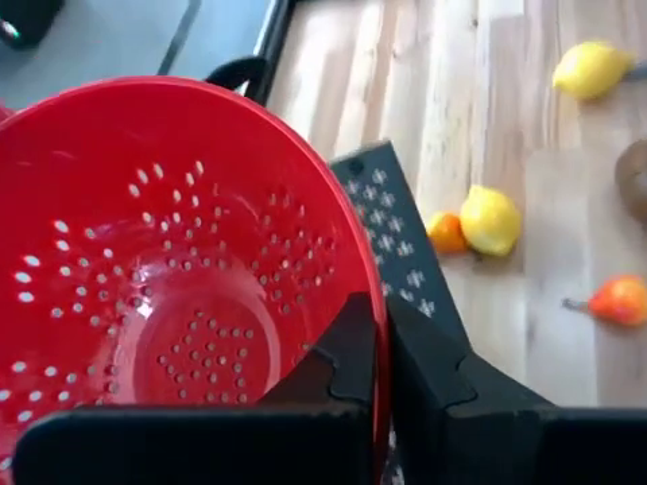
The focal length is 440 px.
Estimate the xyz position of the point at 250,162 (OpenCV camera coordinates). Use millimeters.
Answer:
(-22, -24, 130)

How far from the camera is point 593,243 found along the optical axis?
1.032ft

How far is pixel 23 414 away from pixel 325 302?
0.371 ft

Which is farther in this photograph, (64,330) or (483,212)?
(483,212)

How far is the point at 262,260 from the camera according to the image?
0.156 metres

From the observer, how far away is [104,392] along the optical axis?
0.166 metres

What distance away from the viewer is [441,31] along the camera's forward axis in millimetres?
467

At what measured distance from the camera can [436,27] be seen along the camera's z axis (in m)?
0.473

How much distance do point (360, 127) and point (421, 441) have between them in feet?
1.329

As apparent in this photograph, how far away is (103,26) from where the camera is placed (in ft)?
9.017

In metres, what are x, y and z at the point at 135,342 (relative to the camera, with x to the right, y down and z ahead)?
(-0.072, 0.039, 0.170)

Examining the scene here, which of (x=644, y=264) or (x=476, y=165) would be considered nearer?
(x=644, y=264)

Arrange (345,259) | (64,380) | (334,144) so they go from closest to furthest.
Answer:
(345,259) < (64,380) < (334,144)

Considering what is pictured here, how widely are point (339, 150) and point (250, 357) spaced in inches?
12.46

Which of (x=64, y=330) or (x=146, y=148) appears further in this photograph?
(x=64, y=330)

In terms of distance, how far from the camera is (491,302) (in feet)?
1.060

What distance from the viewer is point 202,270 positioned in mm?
168

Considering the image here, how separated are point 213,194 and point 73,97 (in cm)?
4.8

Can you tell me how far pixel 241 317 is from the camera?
164mm

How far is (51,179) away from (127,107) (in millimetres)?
39

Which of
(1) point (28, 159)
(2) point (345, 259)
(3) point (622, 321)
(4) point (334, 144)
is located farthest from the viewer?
(4) point (334, 144)

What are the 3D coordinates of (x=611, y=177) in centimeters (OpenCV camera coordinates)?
(22.7, -5.2, 33.2)

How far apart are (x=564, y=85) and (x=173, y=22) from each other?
2.588 metres
